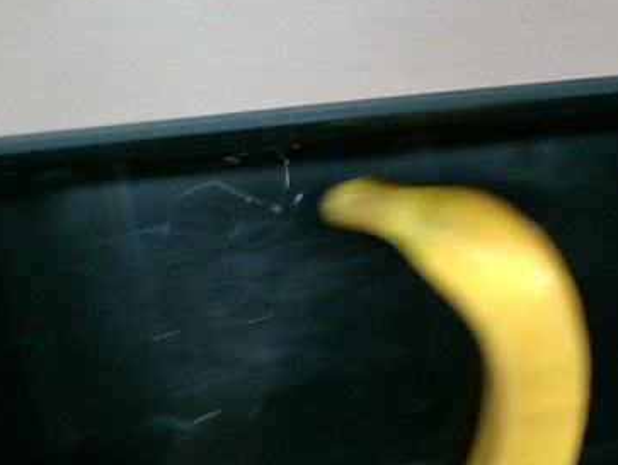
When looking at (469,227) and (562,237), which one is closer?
(469,227)

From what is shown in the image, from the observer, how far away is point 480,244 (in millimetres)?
224

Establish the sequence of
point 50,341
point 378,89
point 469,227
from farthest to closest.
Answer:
1. point 50,341
2. point 378,89
3. point 469,227

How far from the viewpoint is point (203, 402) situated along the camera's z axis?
0.892ft

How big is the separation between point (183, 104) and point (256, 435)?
13.4 centimetres

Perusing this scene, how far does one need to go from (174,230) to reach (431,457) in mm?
141

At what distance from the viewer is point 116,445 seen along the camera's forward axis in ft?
0.907

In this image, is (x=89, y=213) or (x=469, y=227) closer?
(x=469, y=227)

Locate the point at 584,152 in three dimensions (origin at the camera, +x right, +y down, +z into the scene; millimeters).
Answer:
(107, -32, 248)

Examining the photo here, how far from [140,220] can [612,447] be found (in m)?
0.218

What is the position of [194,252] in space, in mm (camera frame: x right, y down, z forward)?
(-43, 8, 261)

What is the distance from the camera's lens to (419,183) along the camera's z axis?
253 mm

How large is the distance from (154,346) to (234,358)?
0.103 ft

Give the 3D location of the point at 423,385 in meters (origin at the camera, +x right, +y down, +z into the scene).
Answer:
(0.047, 0.063, 0.267)

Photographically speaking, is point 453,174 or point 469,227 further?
point 453,174

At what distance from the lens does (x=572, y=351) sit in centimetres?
22.5

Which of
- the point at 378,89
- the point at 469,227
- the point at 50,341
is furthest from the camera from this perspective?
the point at 50,341

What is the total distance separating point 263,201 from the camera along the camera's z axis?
0.256m

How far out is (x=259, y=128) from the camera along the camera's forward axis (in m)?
0.156

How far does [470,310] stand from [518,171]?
0.060 m

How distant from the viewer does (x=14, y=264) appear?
264 mm

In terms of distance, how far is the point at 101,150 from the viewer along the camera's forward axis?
0.179 meters

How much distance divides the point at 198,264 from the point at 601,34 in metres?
0.176
